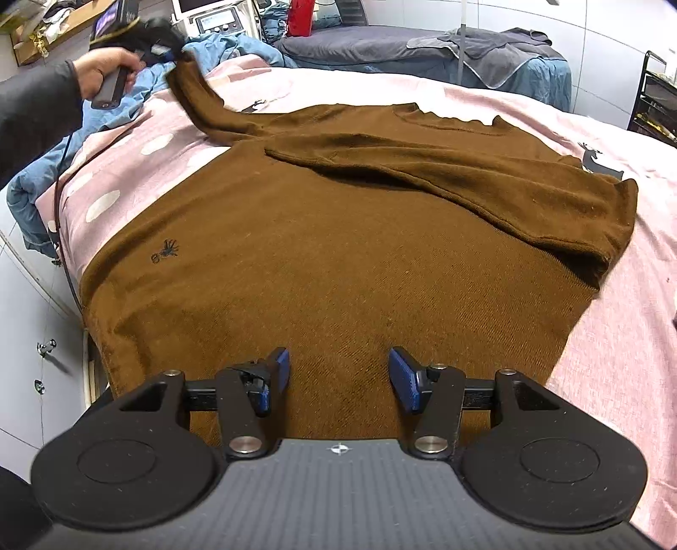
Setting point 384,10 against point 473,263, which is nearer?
point 473,263

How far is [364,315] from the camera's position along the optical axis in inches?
6.99

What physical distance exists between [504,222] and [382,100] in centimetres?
35.6

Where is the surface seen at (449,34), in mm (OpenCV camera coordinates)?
(355, -795, 766)

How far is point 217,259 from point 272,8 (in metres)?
2.021

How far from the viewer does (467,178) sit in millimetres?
237

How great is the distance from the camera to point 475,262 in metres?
0.190

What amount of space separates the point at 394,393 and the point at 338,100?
49.6 centimetres

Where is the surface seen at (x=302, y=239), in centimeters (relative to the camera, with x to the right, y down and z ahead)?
(-3.0, -2.8, 23.7)

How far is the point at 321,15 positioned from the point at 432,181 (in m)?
2.212

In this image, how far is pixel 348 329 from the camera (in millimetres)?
173

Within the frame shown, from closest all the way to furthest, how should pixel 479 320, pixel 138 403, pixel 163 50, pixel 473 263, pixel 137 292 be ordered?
pixel 138 403, pixel 479 320, pixel 473 263, pixel 137 292, pixel 163 50

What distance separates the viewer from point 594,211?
0.189m

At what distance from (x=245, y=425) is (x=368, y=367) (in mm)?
99

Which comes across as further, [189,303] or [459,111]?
[459,111]

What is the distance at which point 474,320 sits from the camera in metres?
0.160

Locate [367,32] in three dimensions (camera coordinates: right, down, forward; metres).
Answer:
(0.131, -1.228, 1.244)

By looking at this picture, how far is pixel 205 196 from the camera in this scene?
299 mm

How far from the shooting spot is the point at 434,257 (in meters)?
0.200

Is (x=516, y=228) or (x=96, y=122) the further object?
(x=96, y=122)

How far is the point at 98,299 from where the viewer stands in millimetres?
229

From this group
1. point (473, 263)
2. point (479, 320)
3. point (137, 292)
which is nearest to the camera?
point (479, 320)

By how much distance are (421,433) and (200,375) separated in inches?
5.89
